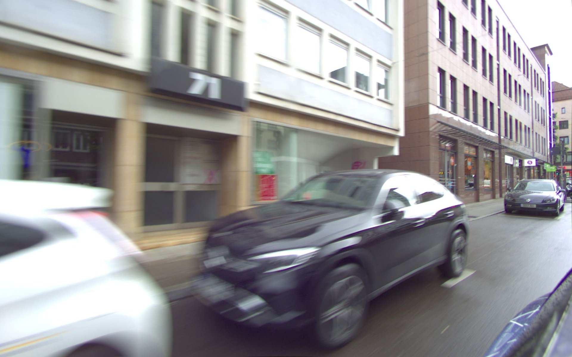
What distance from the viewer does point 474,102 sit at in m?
18.8

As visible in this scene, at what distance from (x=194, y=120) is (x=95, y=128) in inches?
75.6

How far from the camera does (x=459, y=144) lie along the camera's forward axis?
53.0 ft

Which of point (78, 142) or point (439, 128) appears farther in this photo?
point (439, 128)

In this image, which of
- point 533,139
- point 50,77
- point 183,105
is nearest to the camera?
point 50,77

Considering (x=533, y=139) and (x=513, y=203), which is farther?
(x=533, y=139)

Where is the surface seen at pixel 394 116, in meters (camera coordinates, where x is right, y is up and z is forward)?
(4.42, 2.22, 11.63)

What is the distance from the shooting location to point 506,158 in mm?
22252

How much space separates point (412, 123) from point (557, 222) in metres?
6.76

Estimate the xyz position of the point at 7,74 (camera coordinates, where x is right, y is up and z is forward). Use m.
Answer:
(-4.05, 1.43, 4.36)

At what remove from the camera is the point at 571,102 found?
61.6 meters

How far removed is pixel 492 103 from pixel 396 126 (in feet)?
47.4

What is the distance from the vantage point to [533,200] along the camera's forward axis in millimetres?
12255

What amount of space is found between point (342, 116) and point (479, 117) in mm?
14284

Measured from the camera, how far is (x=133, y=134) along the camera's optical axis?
5402 mm

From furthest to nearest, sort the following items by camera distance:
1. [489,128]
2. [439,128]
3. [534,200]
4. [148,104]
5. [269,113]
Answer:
1. [489,128]
2. [439,128]
3. [534,200]
4. [269,113]
5. [148,104]

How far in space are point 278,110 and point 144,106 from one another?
3.32 m

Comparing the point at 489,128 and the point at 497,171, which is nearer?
the point at 489,128

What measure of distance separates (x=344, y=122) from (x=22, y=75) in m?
7.74

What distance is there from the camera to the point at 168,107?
229 inches

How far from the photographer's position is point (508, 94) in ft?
76.4

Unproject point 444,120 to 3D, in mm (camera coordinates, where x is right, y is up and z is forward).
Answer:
(7948, 2577, 14453)

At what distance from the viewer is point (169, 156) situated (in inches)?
270
